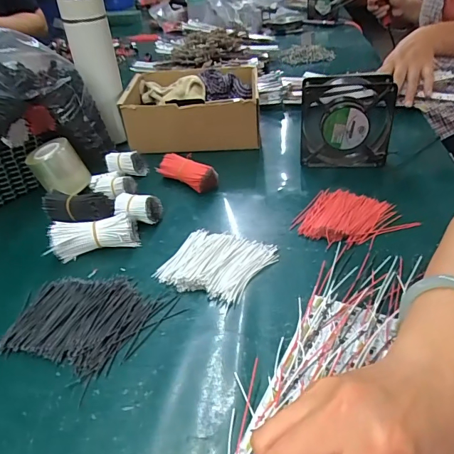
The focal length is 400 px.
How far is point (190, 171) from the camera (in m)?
0.551
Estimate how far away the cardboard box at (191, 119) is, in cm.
68.9
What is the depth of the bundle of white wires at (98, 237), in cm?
45.5
